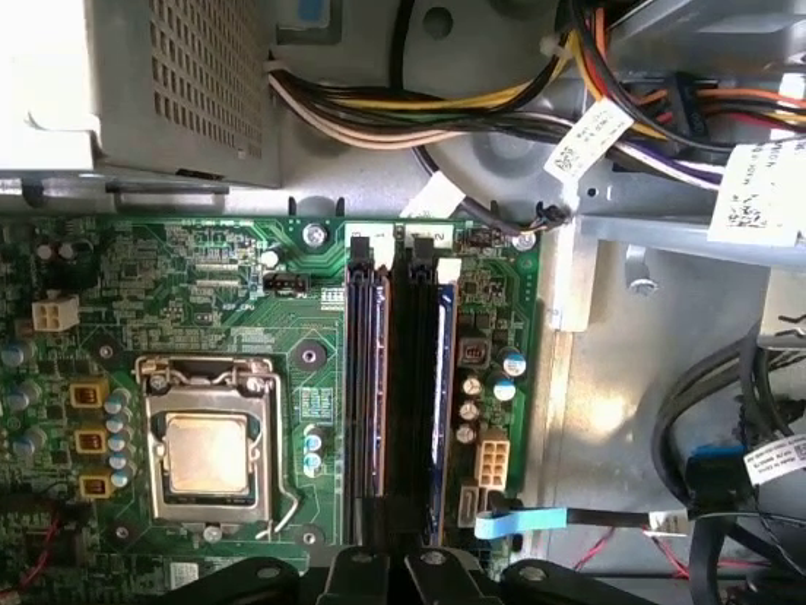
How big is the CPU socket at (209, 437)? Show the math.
Real size ≈ 6.5 cm
Edges: (209, 357), (209, 522)
Size in the image = 522 - 357 = 165 px
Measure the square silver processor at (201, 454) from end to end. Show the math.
Real size ≈ 3.0 cm
Edges: (167, 454), (247, 454)
Size in the image = 247 - 167 = 80 px
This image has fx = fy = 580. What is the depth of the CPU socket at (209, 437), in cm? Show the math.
Distance = focal length · real size / size in the image = 580 · 6.5 / 165 = 22.8 cm
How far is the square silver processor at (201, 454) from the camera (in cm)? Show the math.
Distance = focal length · real size / size in the image = 580 · 3.0 / 80 = 21.8 cm
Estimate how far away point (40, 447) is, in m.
0.222
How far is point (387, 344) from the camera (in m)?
0.193
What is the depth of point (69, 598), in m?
0.239
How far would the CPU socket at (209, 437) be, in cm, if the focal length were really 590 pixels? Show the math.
Distance = focal length · real size / size in the image = 590 · 6.5 / 165 = 23.2 cm
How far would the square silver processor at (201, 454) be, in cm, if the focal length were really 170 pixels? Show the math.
Distance = focal length · real size / size in the image = 170 · 3.0 / 80 = 6.4 cm
